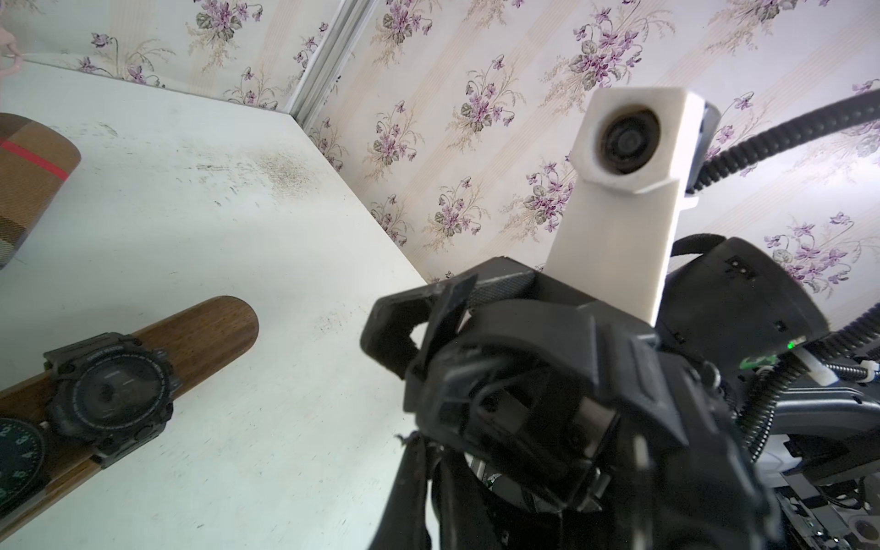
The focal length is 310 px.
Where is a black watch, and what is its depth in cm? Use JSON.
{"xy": [111, 407], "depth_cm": 17.0}
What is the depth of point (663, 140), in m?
0.107
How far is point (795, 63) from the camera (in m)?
0.446
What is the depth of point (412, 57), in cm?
63.8
